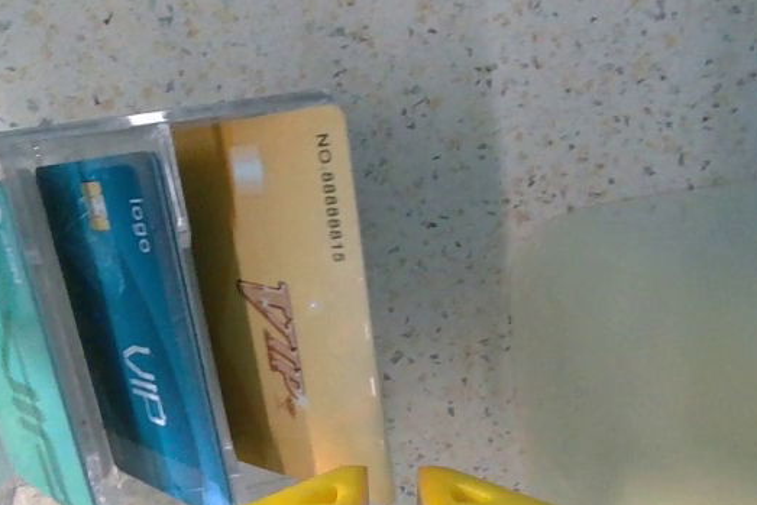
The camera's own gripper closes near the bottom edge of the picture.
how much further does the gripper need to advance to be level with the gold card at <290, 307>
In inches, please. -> 1.6 in
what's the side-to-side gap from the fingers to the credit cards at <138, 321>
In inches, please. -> left by 2.3 in
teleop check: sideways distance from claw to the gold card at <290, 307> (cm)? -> left by 2.2 cm
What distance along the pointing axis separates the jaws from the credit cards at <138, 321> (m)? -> 0.043 m
